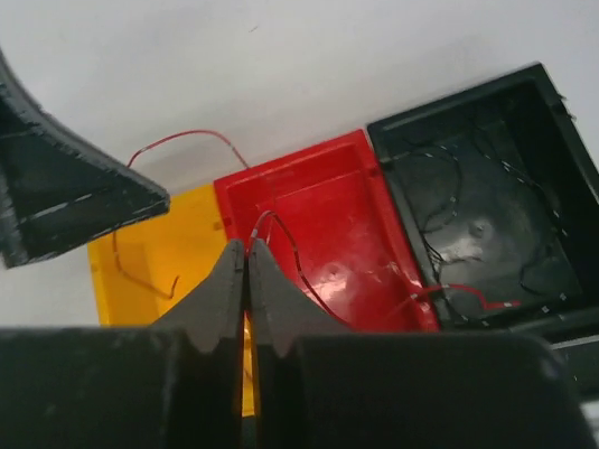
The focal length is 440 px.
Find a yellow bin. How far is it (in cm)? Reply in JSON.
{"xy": [179, 244], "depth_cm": 41.3}
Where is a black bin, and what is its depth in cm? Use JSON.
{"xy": [498, 189], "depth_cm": 34.1}
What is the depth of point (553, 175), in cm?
29.5
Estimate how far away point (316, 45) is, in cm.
41.6
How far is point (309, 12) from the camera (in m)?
0.42
